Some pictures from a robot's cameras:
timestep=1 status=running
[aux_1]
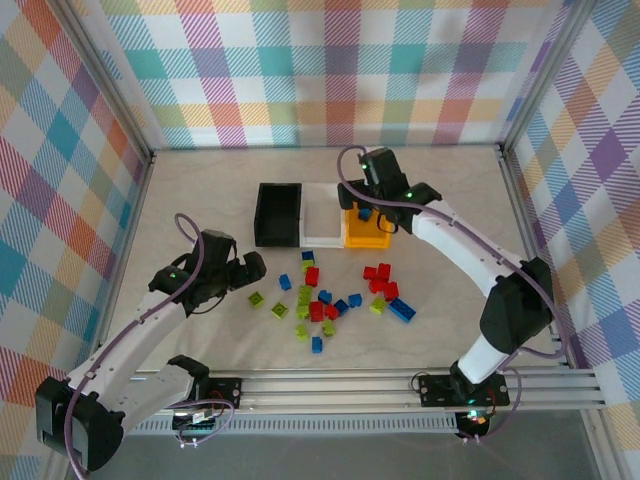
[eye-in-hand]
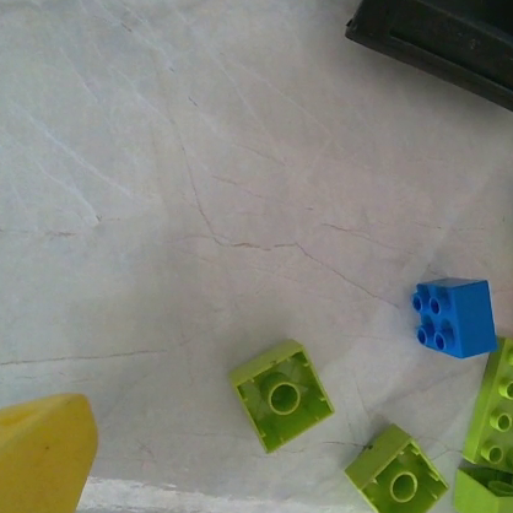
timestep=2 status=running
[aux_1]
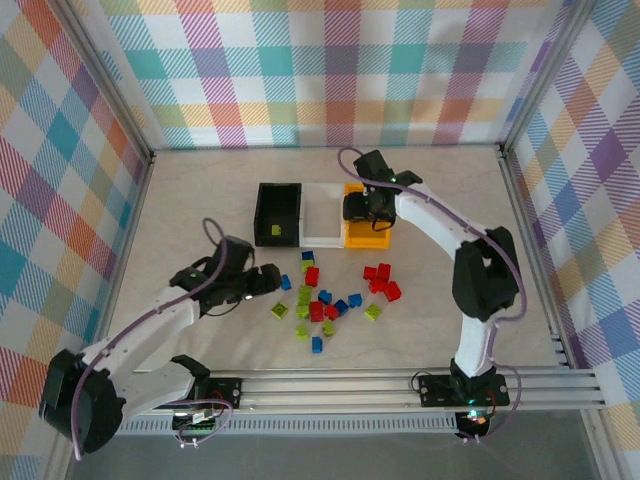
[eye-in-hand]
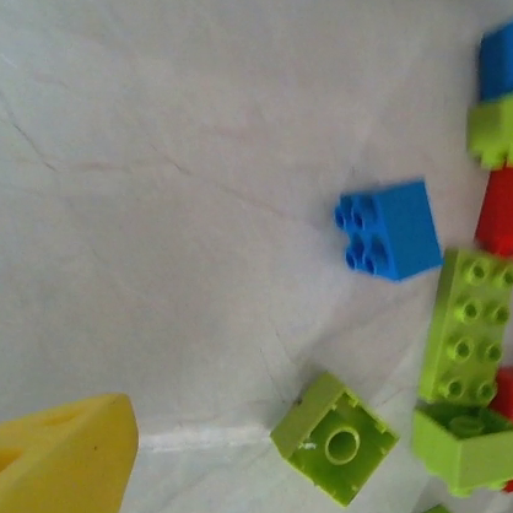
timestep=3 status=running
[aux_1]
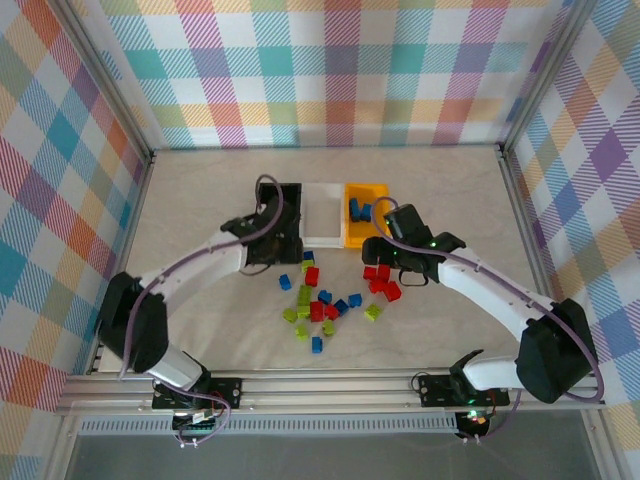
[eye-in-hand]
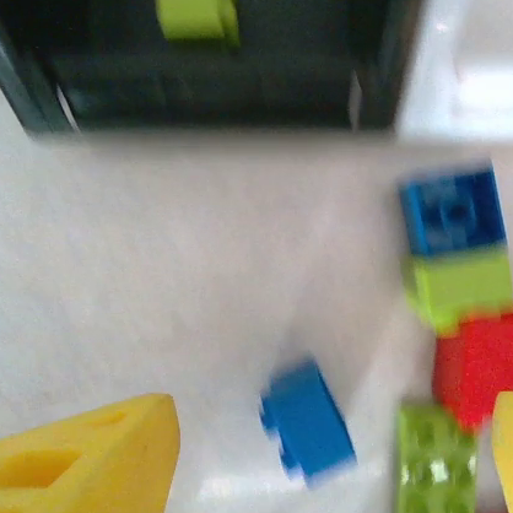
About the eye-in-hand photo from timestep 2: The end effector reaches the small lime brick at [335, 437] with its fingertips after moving 0.00 metres right, 0.07 metres down and 0.06 metres forward.
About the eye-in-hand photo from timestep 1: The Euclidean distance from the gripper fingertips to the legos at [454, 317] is 0.13 metres.
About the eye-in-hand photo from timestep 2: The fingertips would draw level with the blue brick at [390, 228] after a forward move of 0.08 metres.
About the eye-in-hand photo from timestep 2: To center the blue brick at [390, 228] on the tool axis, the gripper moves 0.02 metres right and 0.00 metres up.
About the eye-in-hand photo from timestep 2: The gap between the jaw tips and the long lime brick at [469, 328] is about 0.12 metres.
